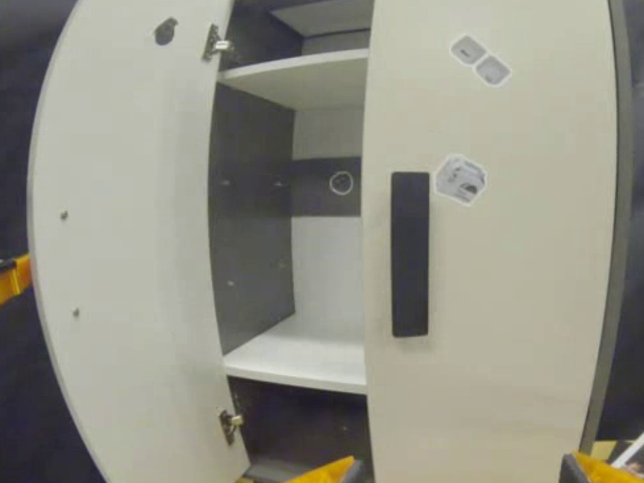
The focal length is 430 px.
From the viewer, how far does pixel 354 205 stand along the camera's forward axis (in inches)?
27.94

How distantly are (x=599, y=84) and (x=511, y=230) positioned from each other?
20.1cm

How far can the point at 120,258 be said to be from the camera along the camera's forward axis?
39.6cm

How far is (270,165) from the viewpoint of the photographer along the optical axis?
681mm

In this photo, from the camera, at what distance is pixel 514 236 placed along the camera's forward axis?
0.361 metres

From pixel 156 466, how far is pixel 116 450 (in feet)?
0.238

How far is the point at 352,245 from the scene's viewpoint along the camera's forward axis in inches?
28.26

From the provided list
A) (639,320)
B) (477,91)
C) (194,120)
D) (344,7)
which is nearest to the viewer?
(477,91)

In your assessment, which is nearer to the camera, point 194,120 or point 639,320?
point 194,120

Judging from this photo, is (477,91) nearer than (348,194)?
Yes

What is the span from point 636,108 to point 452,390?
86.0cm

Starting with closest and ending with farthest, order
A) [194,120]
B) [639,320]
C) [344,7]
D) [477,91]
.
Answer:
[477,91], [194,120], [344,7], [639,320]

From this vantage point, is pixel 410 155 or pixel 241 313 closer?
pixel 410 155

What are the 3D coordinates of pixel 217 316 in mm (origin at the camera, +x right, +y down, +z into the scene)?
(-145, 108, 556)

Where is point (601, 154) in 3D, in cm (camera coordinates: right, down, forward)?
(25.9, -10.7, 33.7)

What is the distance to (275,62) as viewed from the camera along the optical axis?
1.675 ft

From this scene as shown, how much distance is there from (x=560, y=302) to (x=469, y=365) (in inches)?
4.59

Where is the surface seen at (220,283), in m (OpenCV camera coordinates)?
(-0.141, 0.060, 0.567)

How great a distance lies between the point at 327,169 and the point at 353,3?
32.9 centimetres

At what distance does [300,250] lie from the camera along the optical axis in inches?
29.93

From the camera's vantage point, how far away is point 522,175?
0.355 m

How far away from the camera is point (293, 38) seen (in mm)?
698

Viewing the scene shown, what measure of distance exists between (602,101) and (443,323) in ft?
0.990
